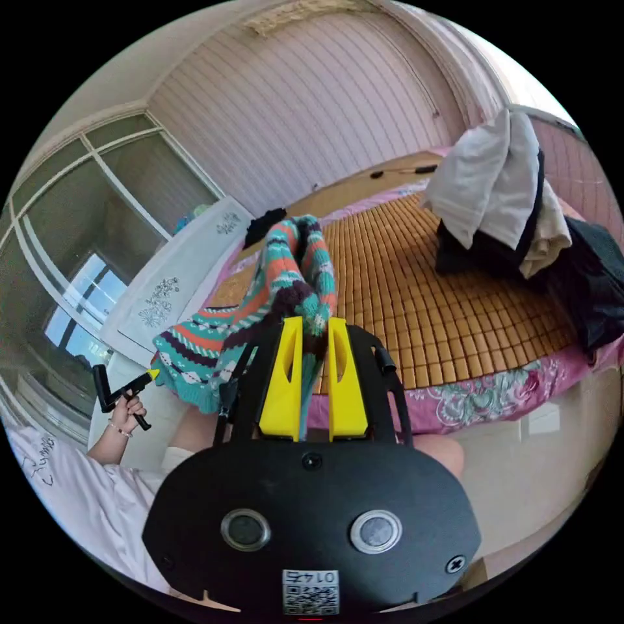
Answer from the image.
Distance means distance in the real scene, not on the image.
Please determine how far apart the point at <376, 158> and the point at <461, 413> are. Answer in a sentence.

Taking depth into account, the point at <376, 158> and the point at <461, 413> are 7.2 ft apart.

Work out how far the point at <276, 196> is from the point at <419, 331>. Answer in a sentence.

The Euclidean distance from the point at <276, 196> to the point at <419, 331> measures 7.5 ft.

How far does the camera sit from the point at <461, 413>? Answer in a sentence.

From the lens, the point at <461, 413> is about 0.8 ft away.

For the point at <273, 215> and the point at <419, 331>, whose distance to the camera is larger? Answer in a sentence.

Depth comparison of the point at <273, 215> and the point at <419, 331>: the farther is the point at <273, 215>.

am i right that the point at <440, 273> is further from camera than the point at <276, 196>
Write 1 for yes and 0 for no.

0

From the camera, how far is the point at <376, 158>? Answer in a sentence.

The estimated depth of the point at <376, 158> from the camera is 4.6 ft.

Please report the distance between the lens and the point at <322, 166>. Answer in a sentence.

The point at <322, 166> lies at roughly 5.2 ft from the camera.

